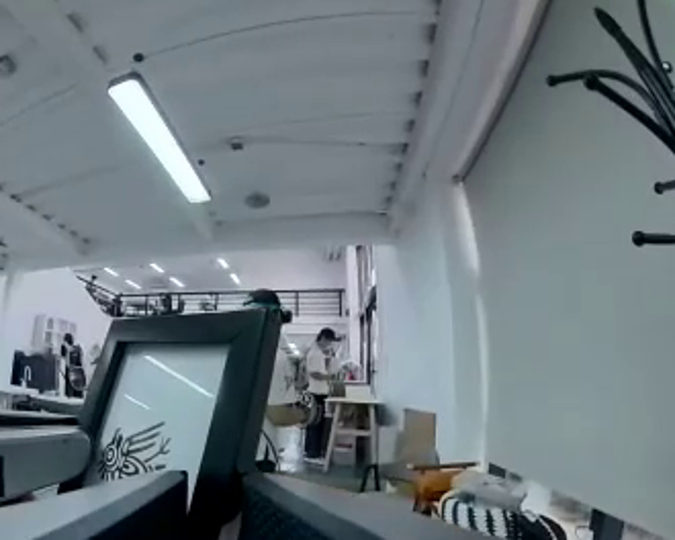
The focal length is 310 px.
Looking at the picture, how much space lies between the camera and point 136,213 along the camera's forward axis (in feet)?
9.37

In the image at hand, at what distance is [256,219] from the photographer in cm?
334.1

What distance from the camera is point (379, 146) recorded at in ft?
8.08

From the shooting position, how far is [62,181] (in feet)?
6.87

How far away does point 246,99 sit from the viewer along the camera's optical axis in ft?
6.15

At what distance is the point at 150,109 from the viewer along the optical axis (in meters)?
1.41

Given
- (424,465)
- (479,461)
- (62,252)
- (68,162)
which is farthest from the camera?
(62,252)

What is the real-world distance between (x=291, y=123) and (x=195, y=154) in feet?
2.59

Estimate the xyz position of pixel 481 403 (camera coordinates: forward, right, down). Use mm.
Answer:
(1837, 922, 766)

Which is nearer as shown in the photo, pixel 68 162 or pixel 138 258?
pixel 68 162

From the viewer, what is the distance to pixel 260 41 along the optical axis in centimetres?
152.9

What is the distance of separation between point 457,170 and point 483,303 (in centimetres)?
91.1

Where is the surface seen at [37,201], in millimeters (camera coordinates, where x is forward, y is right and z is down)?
(2203, -2936, -881)

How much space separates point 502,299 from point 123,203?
10.705 ft

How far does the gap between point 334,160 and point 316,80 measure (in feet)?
2.57

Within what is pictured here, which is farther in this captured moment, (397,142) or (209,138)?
(397,142)

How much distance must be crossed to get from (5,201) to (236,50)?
2.77 metres

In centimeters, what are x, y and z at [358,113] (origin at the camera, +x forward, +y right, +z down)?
(213.6, 18.7, -105.8)

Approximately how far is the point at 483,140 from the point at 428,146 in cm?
39.9

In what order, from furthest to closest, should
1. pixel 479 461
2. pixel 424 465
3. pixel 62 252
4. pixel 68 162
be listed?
1. pixel 62 252
2. pixel 68 162
3. pixel 479 461
4. pixel 424 465

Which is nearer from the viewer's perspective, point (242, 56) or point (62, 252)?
point (242, 56)

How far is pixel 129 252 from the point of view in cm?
321.4

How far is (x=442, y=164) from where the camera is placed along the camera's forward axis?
2241mm
